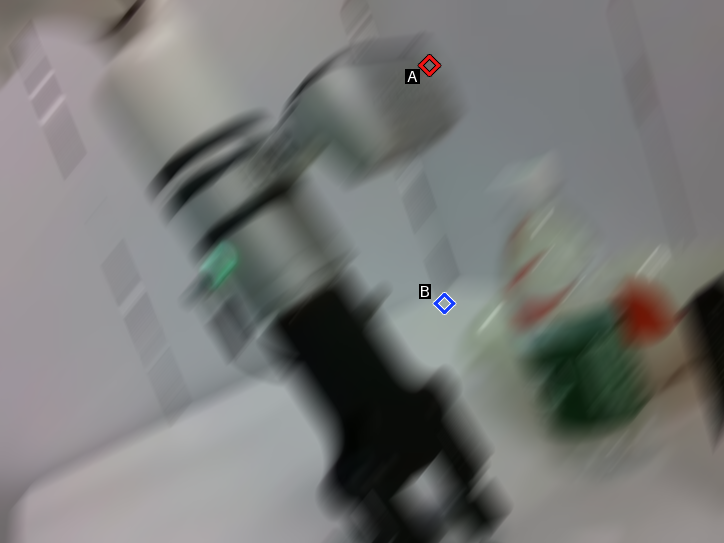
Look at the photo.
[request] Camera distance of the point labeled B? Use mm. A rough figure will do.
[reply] 895
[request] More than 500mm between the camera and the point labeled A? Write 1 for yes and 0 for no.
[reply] 0
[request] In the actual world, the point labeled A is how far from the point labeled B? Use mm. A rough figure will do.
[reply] 583
